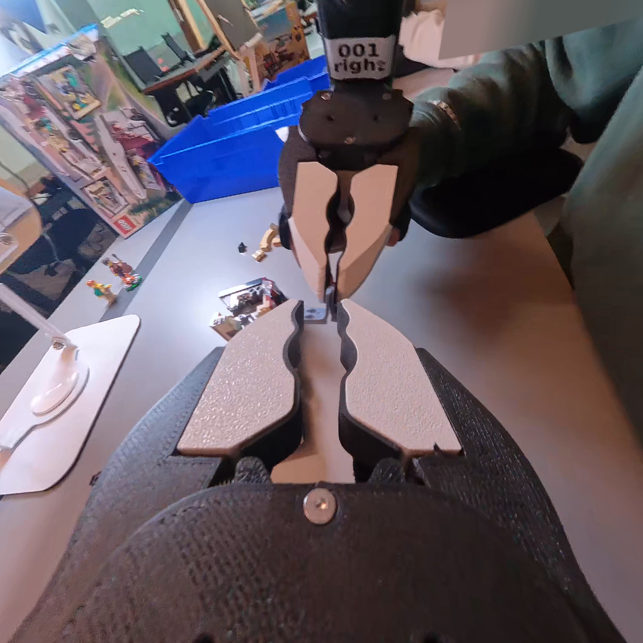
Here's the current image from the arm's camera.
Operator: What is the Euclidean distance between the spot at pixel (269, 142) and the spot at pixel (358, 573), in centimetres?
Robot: 52.4
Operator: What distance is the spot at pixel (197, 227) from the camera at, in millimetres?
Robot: 520
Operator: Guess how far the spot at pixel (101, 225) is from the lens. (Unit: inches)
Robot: 77.7
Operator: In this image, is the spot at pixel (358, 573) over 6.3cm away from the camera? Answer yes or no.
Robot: No.
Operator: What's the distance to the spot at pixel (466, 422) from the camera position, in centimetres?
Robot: 7.0
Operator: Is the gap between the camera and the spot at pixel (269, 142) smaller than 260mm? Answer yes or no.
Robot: No.
